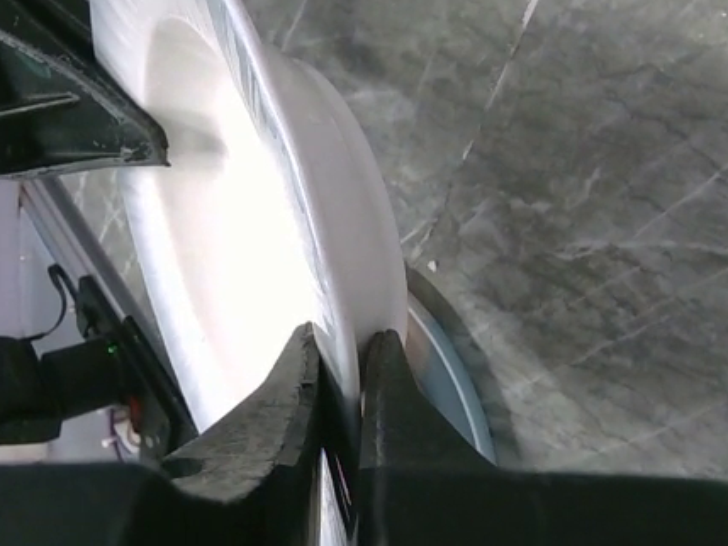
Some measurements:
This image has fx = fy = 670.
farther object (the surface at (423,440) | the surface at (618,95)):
the surface at (618,95)
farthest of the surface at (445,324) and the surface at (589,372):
the surface at (445,324)
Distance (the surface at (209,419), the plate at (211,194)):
3 inches
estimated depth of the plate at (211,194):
9 inches
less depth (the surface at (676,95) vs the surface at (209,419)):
the surface at (676,95)
